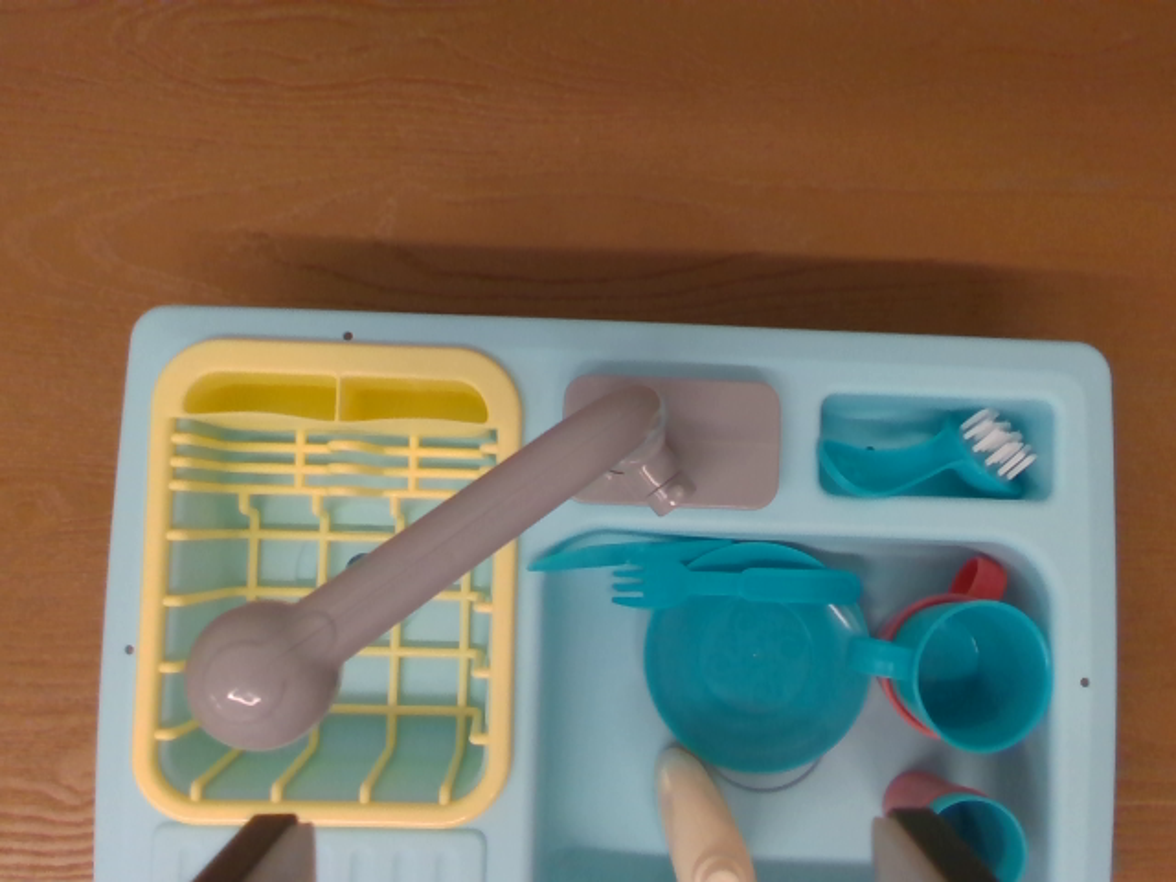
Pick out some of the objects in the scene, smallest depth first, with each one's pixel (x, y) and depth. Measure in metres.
1. gray toy faucet: [261, 675]; 0.240 m
2. beige plastic bottle: [704, 842]; 0.400 m
3. blue toy brush: [985, 451]; 0.456 m
4. red toy cup: [987, 825]; 0.459 m
5. blue toy cup: [983, 824]; 0.460 m
6. red toy cup: [983, 577]; 0.464 m
7. yellow dish rack: [274, 465]; 0.476 m
8. blue toy cup: [978, 673]; 0.479 m
9. light blue toy sink: [577, 803]; 0.492 m

